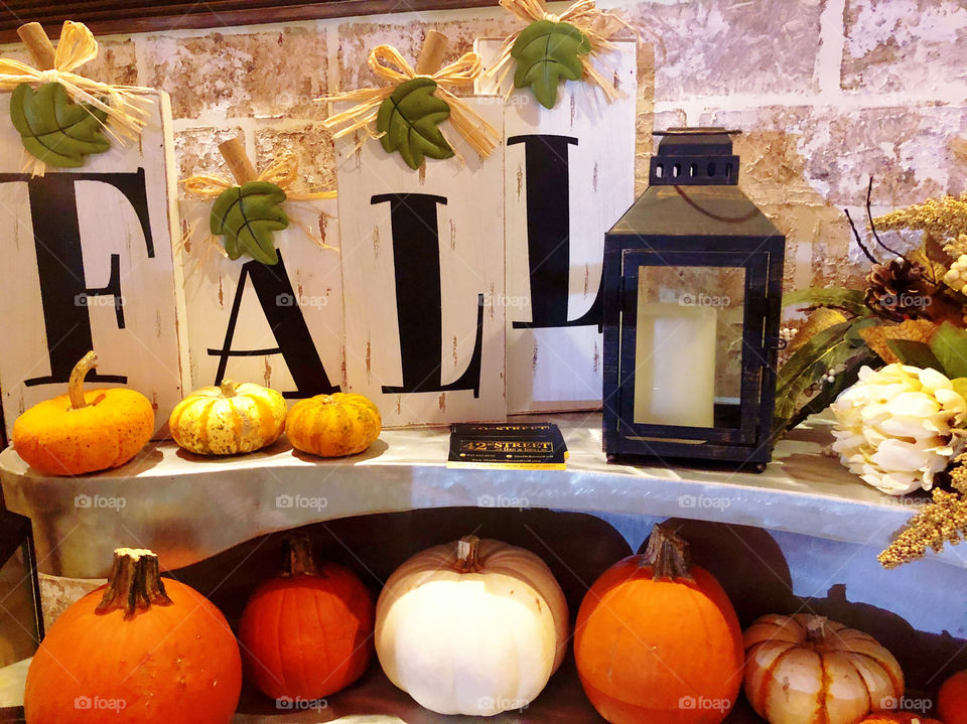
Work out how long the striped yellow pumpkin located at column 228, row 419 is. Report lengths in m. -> close to 0.094 meters
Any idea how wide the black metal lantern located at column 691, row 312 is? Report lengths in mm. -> That'd be about 130 millimeters.
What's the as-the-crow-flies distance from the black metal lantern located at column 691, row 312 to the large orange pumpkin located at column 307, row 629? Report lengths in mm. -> Straight line: 418 millimeters.
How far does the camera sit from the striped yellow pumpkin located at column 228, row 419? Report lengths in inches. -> I'd estimate 31.0 inches.
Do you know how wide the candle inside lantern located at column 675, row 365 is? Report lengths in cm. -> 6.0 centimeters, roughly.
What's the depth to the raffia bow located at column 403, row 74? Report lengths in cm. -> Approximately 81.2 centimeters.
